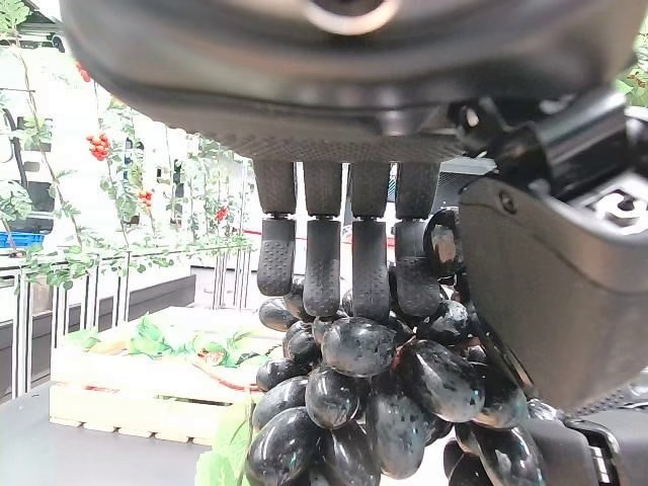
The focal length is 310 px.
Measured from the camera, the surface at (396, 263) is 122mm away.
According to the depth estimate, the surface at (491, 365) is 92mm from the camera.
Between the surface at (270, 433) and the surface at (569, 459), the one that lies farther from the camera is the surface at (569, 459).
